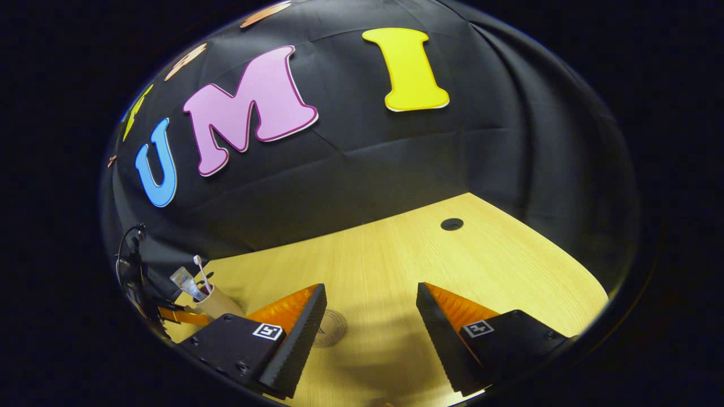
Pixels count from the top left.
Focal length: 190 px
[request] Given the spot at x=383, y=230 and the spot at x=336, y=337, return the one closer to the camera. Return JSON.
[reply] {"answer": "spot at x=336, y=337"}
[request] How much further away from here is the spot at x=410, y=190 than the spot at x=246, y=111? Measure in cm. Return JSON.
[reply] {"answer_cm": 16.6}
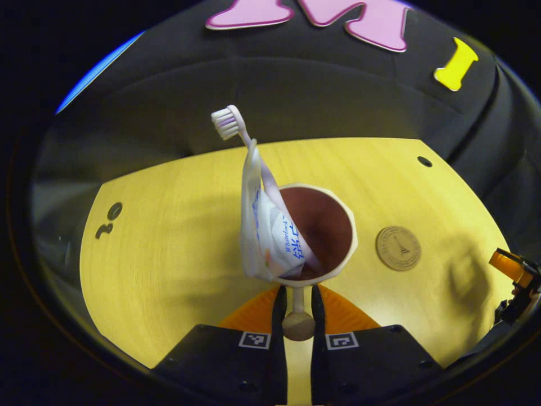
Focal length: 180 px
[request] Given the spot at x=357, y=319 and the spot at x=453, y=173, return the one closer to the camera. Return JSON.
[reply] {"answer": "spot at x=357, y=319"}
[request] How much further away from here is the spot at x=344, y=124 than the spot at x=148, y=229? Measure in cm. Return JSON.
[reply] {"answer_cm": 7.8}
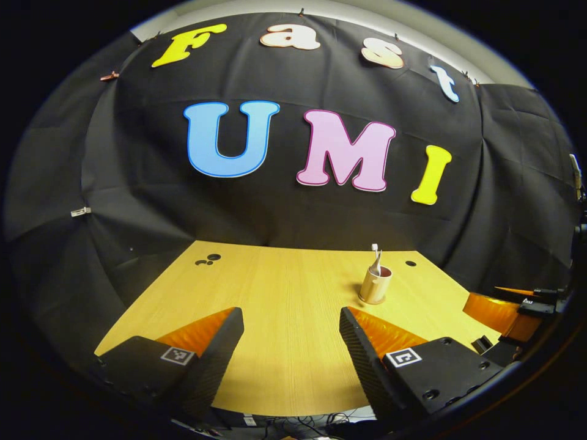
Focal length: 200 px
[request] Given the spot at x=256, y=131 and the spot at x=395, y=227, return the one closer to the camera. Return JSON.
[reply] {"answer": "spot at x=256, y=131"}
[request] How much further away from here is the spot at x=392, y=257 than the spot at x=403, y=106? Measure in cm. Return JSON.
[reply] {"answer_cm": 25.3}
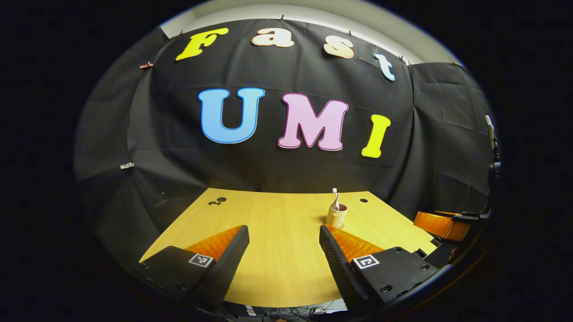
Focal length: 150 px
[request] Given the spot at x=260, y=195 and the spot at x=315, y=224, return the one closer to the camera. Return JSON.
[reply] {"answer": "spot at x=315, y=224"}
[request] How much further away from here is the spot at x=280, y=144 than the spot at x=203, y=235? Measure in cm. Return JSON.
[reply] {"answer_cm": 31.6}
